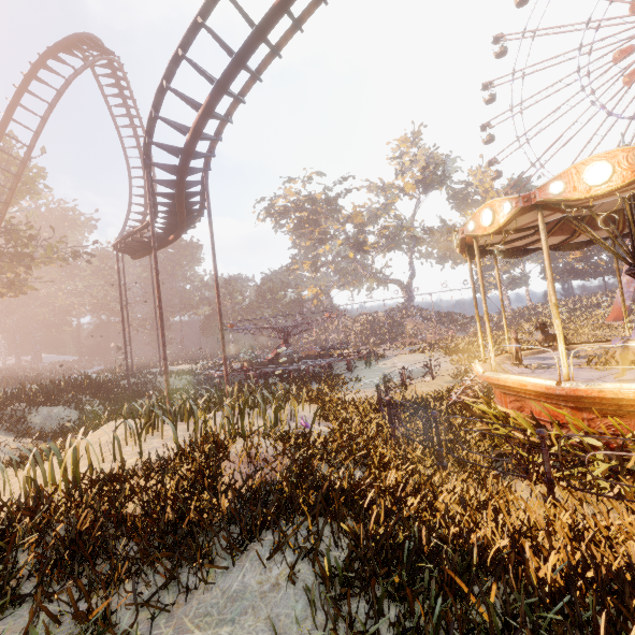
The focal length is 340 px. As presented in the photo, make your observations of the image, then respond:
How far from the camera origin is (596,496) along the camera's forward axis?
5595mm

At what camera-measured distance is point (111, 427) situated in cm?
1208

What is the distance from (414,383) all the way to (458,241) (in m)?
8.20

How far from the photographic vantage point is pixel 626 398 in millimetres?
5584

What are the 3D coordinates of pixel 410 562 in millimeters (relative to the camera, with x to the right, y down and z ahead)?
(822, 2159, 3084)

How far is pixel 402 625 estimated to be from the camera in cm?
253

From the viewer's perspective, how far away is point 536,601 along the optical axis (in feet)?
8.61

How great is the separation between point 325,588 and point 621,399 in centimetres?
567

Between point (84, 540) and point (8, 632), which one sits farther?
point (84, 540)

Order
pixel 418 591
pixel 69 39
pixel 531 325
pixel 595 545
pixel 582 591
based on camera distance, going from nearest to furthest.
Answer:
1. pixel 418 591
2. pixel 582 591
3. pixel 595 545
4. pixel 69 39
5. pixel 531 325

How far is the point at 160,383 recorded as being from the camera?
2584 cm

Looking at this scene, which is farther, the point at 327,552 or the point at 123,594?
the point at 123,594

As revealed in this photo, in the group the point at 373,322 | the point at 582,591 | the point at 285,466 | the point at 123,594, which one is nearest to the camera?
the point at 582,591

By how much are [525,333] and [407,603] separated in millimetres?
31121

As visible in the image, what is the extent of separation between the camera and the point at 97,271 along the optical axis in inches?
2940

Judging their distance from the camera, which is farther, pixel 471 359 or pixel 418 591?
pixel 471 359

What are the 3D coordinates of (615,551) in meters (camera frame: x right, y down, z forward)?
(3.41, 2.69, 4.06)

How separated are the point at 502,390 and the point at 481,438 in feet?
4.76

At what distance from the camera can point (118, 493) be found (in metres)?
5.45

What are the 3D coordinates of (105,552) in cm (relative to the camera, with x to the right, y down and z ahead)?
(-259, 287, 420)

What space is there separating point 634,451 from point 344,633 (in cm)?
569

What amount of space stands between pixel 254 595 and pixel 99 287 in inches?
3462

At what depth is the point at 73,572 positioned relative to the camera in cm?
399
